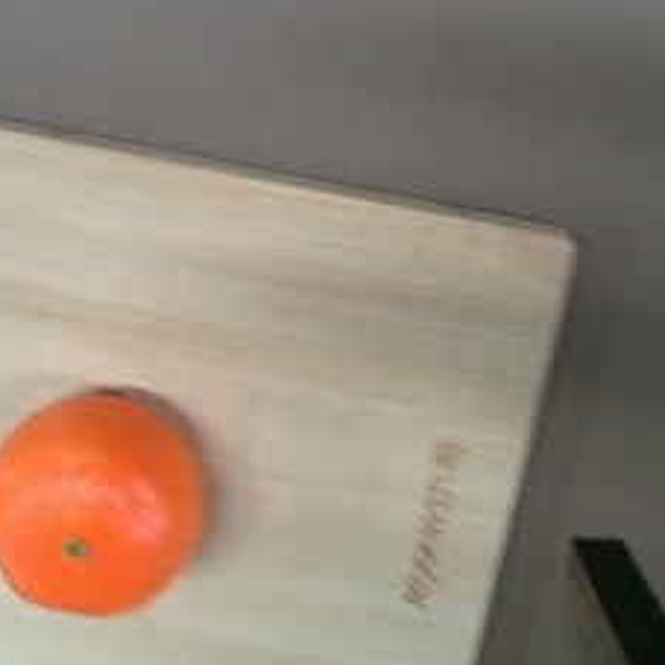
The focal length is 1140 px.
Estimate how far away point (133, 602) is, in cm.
38.3
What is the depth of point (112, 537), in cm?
37.3
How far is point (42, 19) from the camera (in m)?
0.401
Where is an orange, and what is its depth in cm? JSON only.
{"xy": [92, 502], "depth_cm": 37.2}
